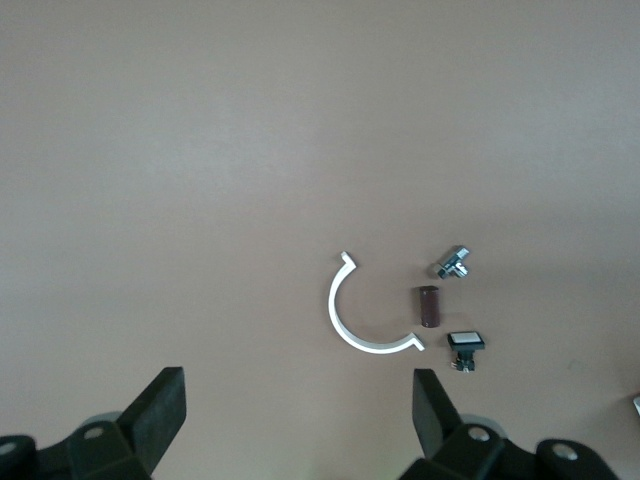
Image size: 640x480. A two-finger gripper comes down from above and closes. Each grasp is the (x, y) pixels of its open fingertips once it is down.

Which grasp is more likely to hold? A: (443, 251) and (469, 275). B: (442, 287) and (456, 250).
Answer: A

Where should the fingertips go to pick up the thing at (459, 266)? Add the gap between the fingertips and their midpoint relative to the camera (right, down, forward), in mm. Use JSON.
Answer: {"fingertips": [[442, 251], [467, 278]], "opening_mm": 59, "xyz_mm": [206, 33, 608]}

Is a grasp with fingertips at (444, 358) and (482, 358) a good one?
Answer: Yes

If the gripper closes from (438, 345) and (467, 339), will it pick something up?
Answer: No

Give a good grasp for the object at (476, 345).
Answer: [[446, 354], [488, 342]]

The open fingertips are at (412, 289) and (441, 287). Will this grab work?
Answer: Yes

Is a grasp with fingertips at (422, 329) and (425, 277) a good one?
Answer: Yes

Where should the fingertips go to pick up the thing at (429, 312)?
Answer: [[413, 305], [443, 303]]

